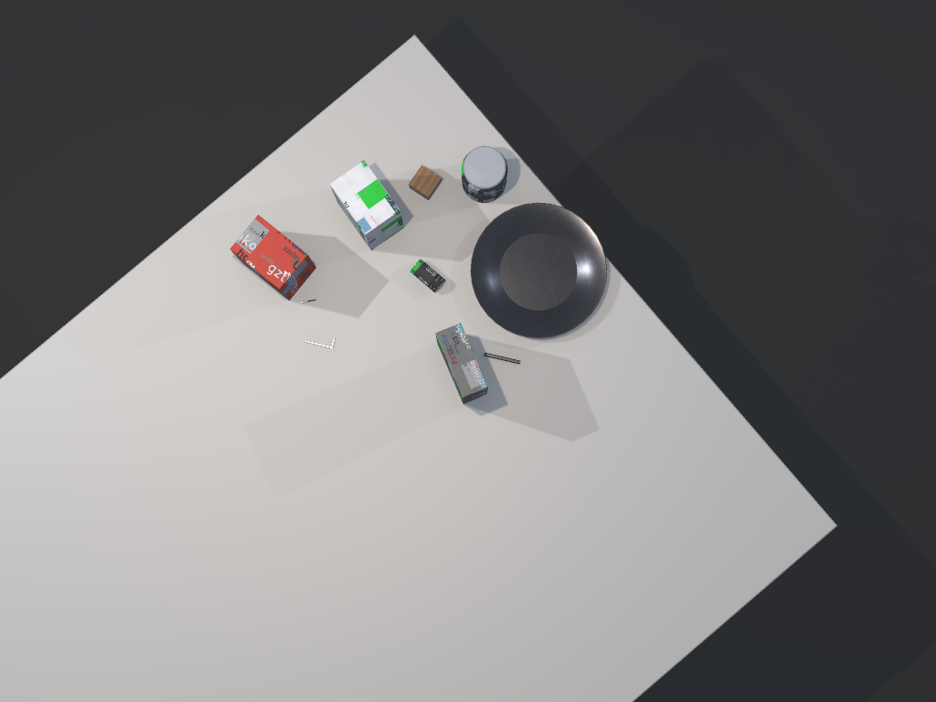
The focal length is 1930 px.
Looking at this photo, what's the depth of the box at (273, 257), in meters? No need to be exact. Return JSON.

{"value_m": 2.8}

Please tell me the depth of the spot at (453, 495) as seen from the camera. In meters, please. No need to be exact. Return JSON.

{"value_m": 3.0}

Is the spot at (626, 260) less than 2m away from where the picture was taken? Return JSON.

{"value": false}

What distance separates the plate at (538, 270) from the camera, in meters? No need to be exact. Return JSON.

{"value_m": 3.0}

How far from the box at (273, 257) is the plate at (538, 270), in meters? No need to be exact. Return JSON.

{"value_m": 0.4}

